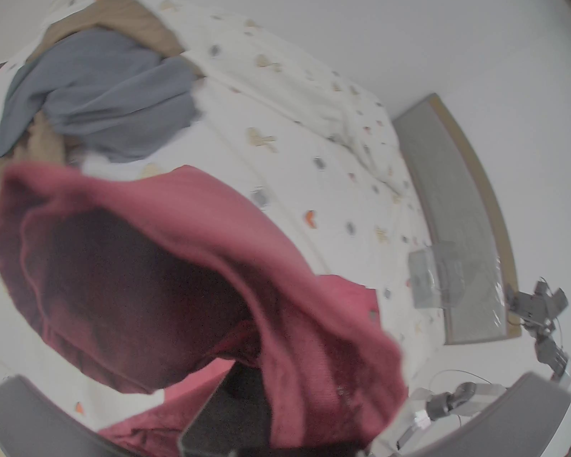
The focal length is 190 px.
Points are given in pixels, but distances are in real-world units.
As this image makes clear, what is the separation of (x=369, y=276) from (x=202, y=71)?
2.278ft

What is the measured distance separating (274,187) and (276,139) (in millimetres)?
146

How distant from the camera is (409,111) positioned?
1035mm

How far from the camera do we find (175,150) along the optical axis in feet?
0.925

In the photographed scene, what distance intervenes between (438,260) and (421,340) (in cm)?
32.3

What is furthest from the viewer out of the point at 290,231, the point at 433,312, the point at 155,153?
the point at 433,312

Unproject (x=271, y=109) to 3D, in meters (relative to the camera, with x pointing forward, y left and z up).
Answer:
(0.468, 0.035, 0.335)

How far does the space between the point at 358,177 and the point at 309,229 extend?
1.081 feet

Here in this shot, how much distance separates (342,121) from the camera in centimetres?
54.0

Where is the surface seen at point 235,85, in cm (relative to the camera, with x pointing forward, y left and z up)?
(42.0, 12.9, 39.1)

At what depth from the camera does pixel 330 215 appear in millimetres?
452

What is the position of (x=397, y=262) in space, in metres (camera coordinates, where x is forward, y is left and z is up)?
(0.579, -0.383, -0.115)

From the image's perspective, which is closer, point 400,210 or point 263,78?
point 263,78

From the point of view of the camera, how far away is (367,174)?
64.7cm

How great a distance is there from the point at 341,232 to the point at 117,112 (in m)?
0.486

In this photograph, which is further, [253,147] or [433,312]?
[433,312]

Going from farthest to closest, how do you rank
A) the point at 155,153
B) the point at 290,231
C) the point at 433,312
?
the point at 433,312 > the point at 290,231 > the point at 155,153

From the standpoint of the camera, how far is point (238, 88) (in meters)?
0.425

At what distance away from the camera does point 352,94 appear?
31.04 inches

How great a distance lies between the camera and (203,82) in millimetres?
364

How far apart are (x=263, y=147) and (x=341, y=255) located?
1.016 feet

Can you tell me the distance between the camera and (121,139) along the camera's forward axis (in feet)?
0.625

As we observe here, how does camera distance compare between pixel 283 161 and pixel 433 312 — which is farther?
pixel 433 312
